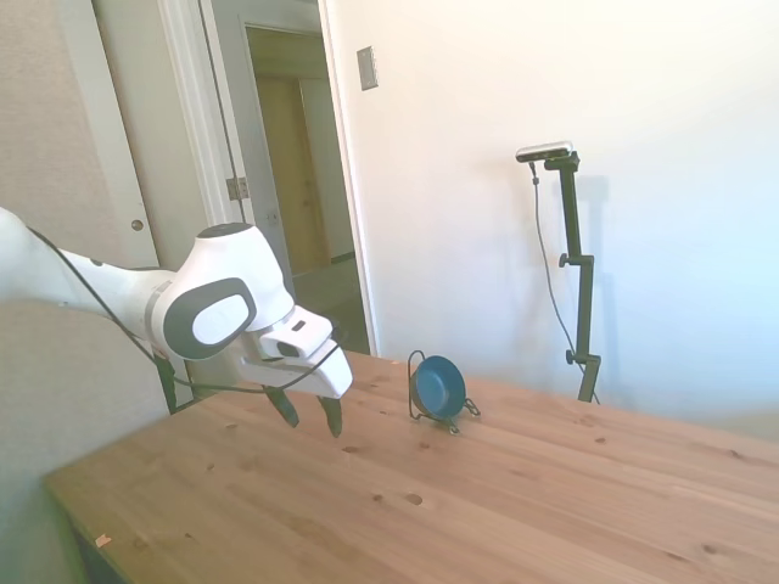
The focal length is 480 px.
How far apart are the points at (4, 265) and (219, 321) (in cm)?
20.4
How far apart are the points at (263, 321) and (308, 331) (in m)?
0.059
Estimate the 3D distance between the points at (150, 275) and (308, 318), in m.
0.205
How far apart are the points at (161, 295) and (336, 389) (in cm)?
24.8
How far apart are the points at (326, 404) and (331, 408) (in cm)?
1.5
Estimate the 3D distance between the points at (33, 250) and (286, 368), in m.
0.331
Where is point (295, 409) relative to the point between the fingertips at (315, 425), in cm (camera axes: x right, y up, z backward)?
-3.6, 2.1, -1.7
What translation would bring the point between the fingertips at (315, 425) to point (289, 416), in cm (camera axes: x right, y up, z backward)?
-4.3, 1.2, -0.5
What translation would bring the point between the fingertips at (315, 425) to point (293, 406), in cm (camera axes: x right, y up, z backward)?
-3.7, 2.6, -1.4
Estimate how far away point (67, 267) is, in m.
0.529
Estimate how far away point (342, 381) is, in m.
0.648
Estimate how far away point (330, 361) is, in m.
0.632
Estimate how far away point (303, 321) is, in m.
0.642
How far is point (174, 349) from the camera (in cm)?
53.6
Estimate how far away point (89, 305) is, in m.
0.557
